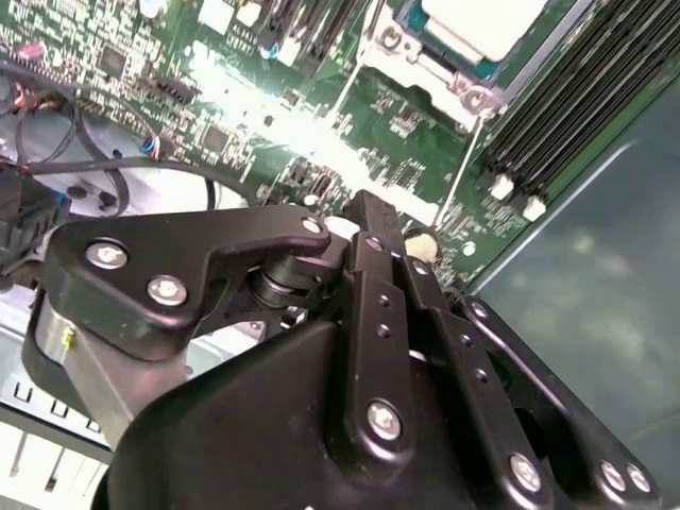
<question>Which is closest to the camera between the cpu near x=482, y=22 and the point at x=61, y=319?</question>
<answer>point at x=61, y=319</answer>
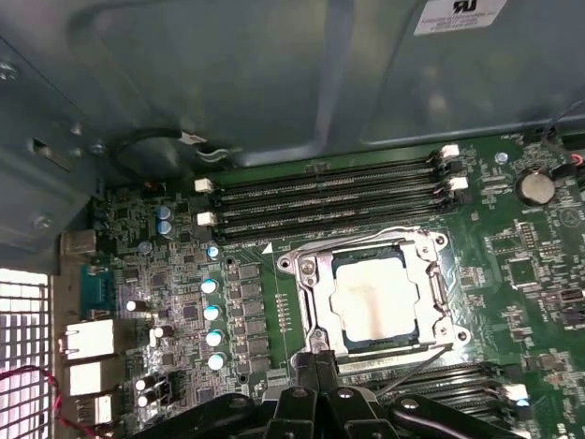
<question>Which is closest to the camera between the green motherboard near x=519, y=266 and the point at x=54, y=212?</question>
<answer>point at x=54, y=212</answer>
